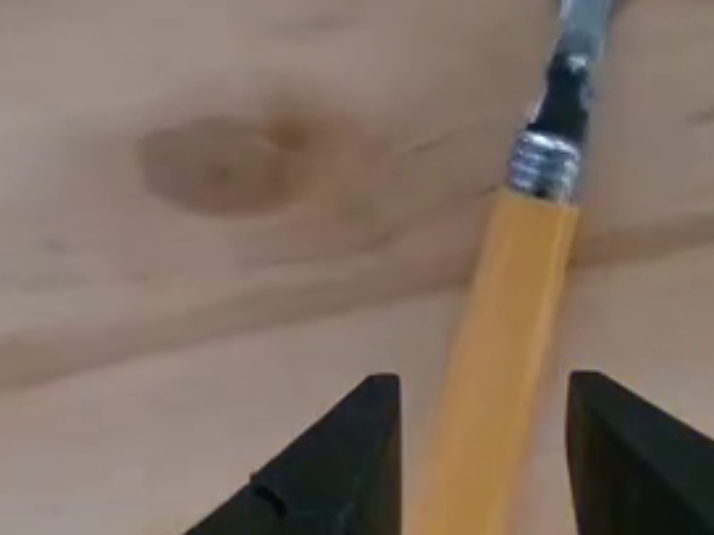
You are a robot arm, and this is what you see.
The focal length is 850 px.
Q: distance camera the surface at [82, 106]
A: It's 14.8 centimetres away.
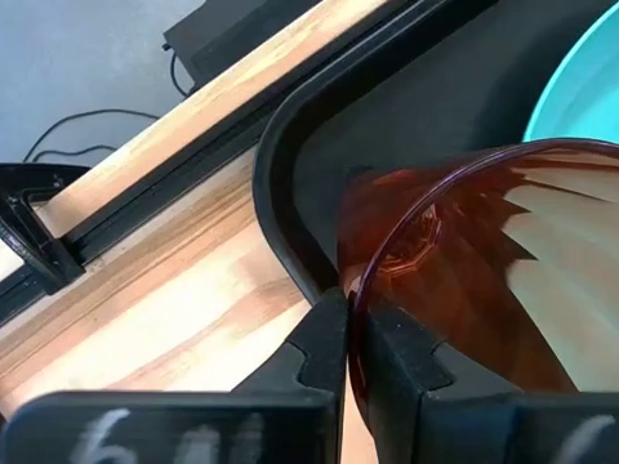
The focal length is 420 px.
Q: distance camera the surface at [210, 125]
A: It's 23.8 centimetres away.
